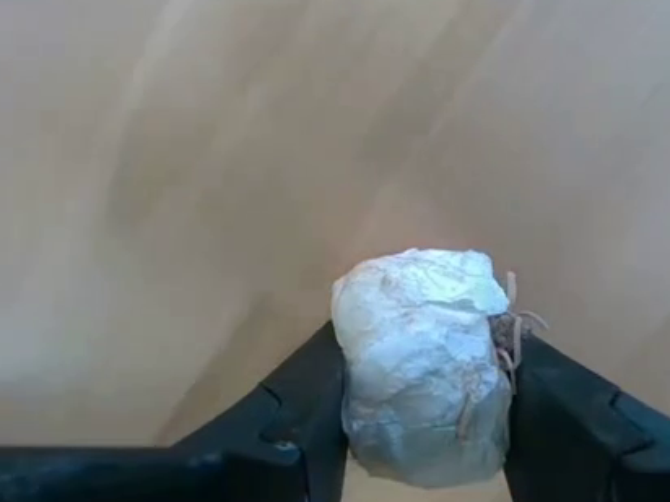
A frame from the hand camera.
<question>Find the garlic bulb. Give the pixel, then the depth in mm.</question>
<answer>(422, 363), 83 millimeters</answer>
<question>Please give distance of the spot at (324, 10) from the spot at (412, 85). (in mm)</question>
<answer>23 millimeters</answer>
